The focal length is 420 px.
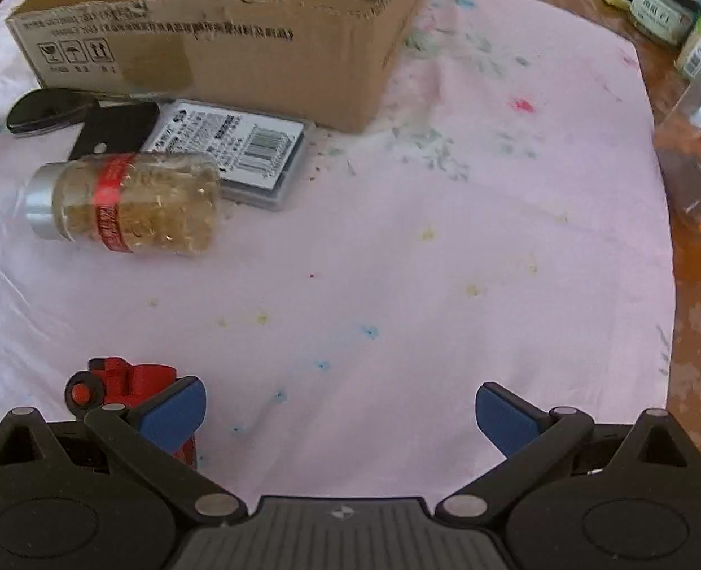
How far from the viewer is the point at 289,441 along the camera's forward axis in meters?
0.157

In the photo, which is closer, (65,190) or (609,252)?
(65,190)

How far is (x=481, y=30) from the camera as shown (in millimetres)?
274

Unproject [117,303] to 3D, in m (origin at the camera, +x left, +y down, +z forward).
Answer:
(0.110, 0.009, 0.176)

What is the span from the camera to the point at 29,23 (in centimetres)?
16.6

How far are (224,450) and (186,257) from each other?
9.0cm

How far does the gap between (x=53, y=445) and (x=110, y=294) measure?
0.433 feet

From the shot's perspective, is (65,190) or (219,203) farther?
(219,203)

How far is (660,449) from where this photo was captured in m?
0.068

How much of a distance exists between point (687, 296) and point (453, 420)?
171mm

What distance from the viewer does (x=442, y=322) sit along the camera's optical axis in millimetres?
180

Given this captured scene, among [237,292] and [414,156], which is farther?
[414,156]

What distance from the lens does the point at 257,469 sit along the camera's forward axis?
0.499ft

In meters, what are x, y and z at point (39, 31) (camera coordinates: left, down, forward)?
(0.195, -0.160, 0.173)

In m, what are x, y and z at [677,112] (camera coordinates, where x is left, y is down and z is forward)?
(-0.239, -0.126, 0.217)

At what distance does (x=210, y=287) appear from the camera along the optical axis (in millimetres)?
182

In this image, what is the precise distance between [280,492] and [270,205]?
0.423 ft

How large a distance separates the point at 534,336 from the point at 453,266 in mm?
50

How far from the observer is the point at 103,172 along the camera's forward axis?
0.499 feet

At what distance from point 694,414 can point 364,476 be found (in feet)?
0.607

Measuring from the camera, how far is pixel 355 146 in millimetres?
216
